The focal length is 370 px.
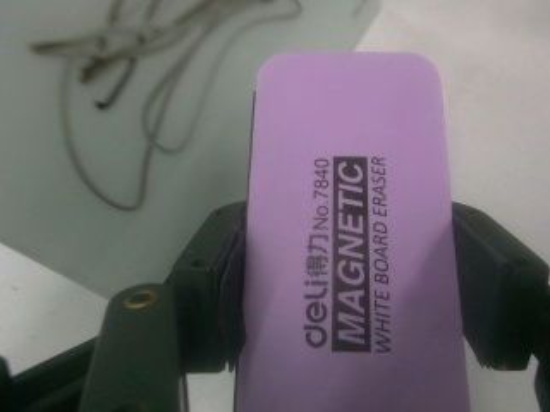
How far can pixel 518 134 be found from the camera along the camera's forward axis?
0.171m

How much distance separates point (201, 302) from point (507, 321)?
55 mm

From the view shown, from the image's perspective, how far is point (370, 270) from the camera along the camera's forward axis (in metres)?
0.076

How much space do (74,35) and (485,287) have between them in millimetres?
116

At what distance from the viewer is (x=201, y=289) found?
6.7 cm

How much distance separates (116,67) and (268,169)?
6.2 centimetres

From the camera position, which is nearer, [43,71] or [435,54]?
[43,71]

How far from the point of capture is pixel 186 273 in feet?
0.221

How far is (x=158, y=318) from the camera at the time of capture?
0.063 m

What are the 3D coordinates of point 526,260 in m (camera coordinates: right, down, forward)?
(0.045, 0.010, 0.062)

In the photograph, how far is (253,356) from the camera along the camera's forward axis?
75mm

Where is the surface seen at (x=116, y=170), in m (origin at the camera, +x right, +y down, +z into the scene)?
(-0.048, -0.011, 0.119)

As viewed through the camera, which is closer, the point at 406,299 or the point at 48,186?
the point at 406,299

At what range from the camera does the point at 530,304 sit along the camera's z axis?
0.202 feet

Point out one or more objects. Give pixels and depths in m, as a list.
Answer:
- purple eraser (353,198): 0.081 m
- pale whiteboard (21,213): 0.102 m

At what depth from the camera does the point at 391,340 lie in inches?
2.86

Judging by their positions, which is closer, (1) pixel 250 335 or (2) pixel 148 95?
(1) pixel 250 335
